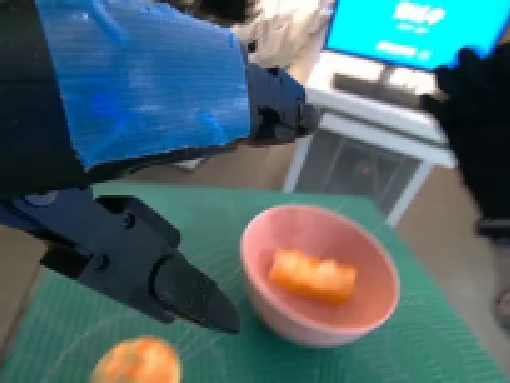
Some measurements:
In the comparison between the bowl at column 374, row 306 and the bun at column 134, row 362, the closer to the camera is the bun.
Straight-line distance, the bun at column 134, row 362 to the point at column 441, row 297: 459 millimetres.
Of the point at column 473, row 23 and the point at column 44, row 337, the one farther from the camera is the point at column 473, row 23.
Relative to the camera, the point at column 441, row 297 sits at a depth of 493 millimetres.
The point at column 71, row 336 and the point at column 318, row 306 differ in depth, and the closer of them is the point at column 71, row 336.
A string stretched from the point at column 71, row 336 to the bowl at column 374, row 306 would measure 342 millimetres.
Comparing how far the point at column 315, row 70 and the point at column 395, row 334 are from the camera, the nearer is the point at column 395, row 334.
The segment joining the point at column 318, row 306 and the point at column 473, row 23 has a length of 1163 millimetres.
